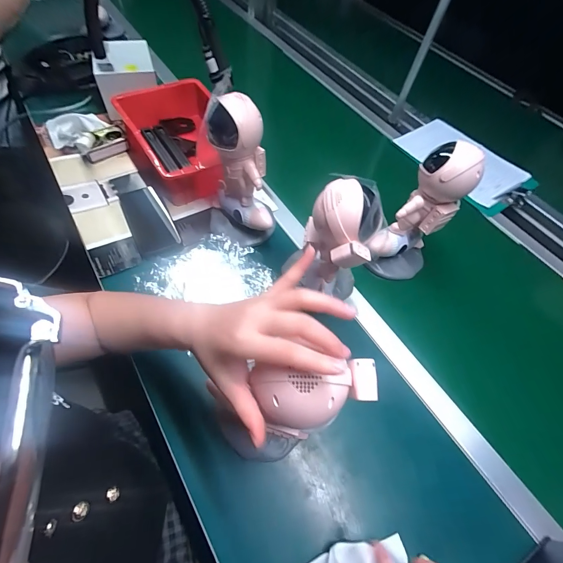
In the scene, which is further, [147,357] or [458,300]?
[458,300]

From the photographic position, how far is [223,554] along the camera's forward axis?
347 mm

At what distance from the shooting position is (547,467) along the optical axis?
0.646 metres

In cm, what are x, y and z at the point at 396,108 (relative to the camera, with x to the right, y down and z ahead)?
(31.8, -47.7, 87.0)

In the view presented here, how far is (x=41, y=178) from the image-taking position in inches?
37.15

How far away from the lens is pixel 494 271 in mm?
703

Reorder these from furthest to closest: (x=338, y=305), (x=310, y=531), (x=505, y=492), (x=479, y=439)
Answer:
(x=479, y=439) > (x=505, y=492) > (x=310, y=531) > (x=338, y=305)

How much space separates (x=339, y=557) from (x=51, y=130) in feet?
2.980

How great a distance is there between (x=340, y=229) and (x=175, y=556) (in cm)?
49.8

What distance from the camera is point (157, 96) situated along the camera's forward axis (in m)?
0.665

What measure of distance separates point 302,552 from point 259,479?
0.091m

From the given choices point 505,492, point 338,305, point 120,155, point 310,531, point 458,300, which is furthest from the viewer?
point 458,300

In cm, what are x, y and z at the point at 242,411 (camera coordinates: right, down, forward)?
(-3.3, 10.7, 24.2)

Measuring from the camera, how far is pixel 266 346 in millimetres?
221

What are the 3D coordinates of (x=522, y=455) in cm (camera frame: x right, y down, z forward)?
(54.1, 39.4, 67.9)

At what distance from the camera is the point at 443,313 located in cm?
78.3

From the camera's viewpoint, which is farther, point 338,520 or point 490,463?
point 490,463

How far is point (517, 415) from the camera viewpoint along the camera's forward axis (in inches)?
27.86

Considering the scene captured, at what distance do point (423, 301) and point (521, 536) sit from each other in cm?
50.1

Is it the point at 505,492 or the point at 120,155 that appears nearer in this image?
the point at 505,492

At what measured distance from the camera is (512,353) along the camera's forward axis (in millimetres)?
725

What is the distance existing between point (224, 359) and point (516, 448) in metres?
0.802

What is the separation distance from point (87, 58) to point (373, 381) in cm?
86.0
